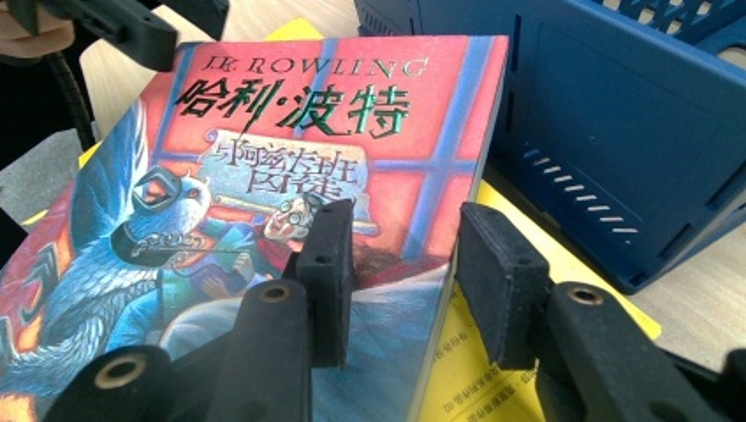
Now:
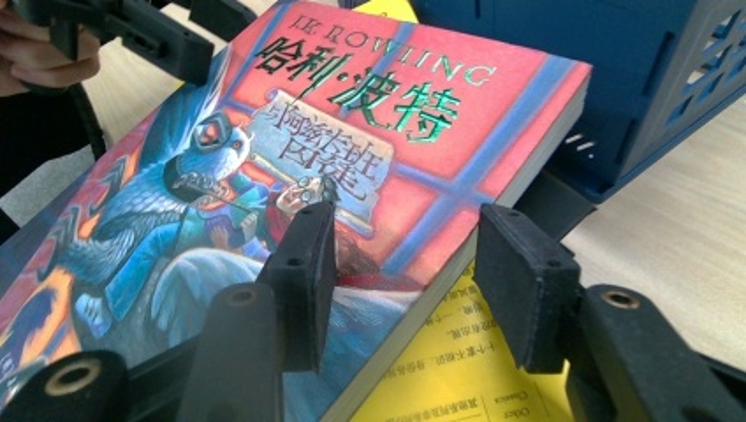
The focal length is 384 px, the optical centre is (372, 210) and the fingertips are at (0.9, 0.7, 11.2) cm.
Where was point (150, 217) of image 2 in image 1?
[115, 295]
